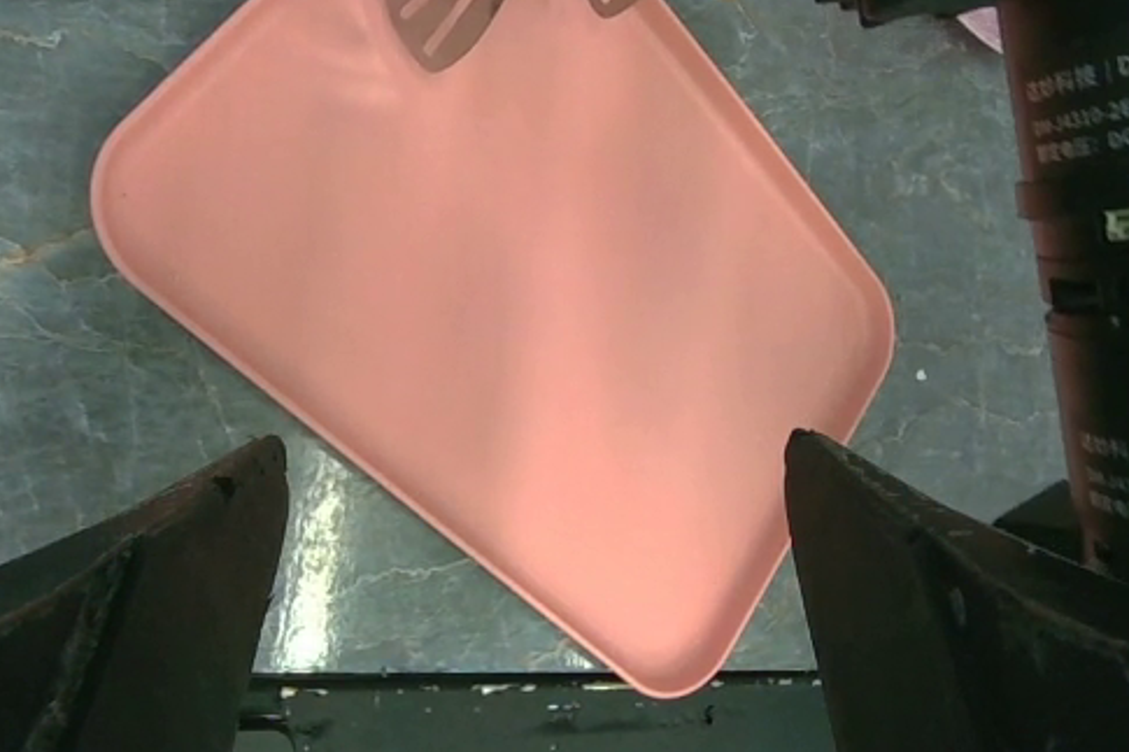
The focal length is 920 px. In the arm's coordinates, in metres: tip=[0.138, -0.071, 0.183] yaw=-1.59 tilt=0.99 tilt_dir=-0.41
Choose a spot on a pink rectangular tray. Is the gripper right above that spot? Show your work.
Pink rectangular tray: pixel (534, 273)
Where the gripper would land: (265, 414)
Offset right in the picture ≈ 0.101 m
Offset up in the picture ≈ 0.052 m
Picture right, in the arm's axes = (cos(yaw), sin(yaw)) = (cos(-1.59), sin(-1.59)) = (-0.019, -1.000)
Picture up, in the arm's axes = (-sin(yaw), cos(yaw)) = (1.000, -0.019)
Move = offset right × picture right + offset up × picture up = 0.101 × (-0.019, -1.000) + 0.052 × (1.000, -0.019) = (0.050, -0.102) m
Target = tip + move = (0.138, -0.071) + (0.050, -0.102) = (0.188, -0.173) m
Length of the move = √(0.050² + (-0.102)²) = 0.114 m
Lined up (within 0.02 m)? 0.114 ≥ 0.02, so no
